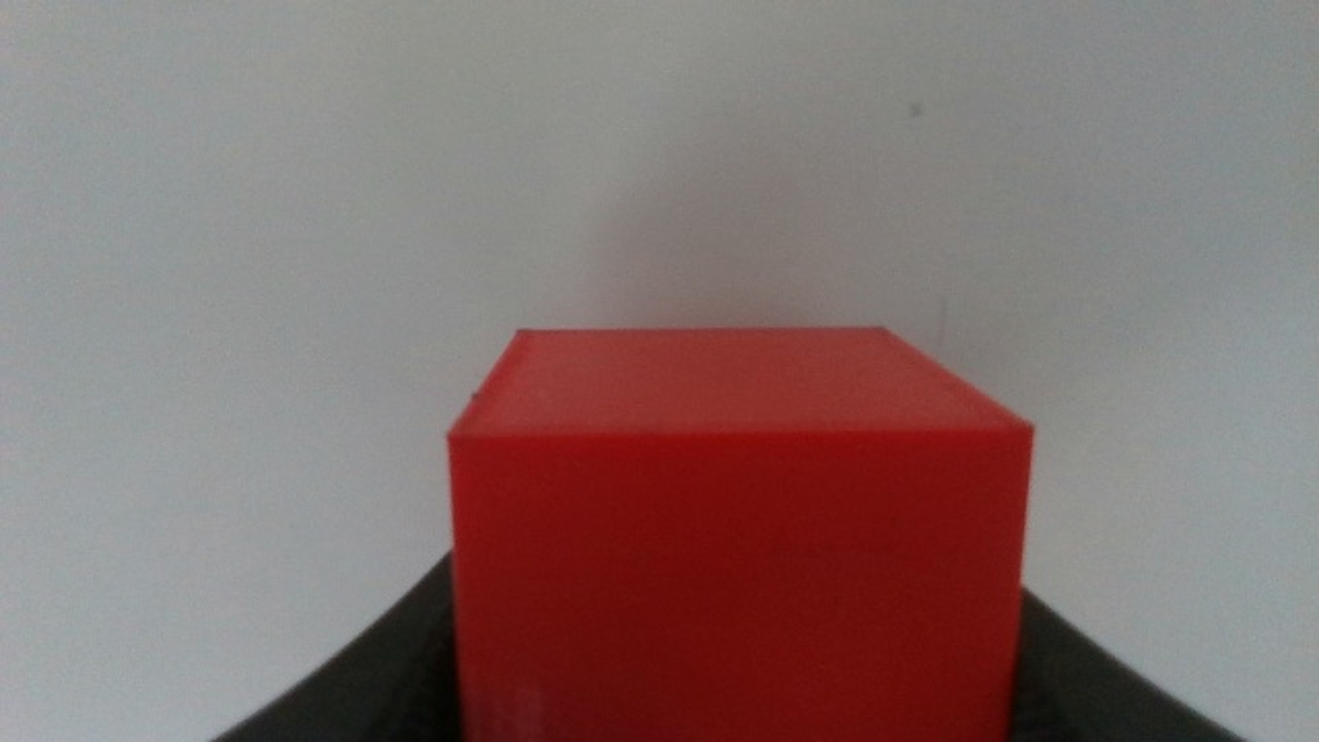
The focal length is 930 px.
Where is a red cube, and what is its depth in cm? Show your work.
Position in the image: (738, 491)
Endpoints: (454, 534), (1023, 534)
Size in pixels = 1023 − 454 = 569 px
True size ≈ 5.4 cm
Distance = focal length × true size / size in pixels = 930 × 5.4 / 569 = 8.8 cm
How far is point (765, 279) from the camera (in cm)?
14.6
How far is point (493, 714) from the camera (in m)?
0.091
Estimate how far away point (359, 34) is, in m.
0.136
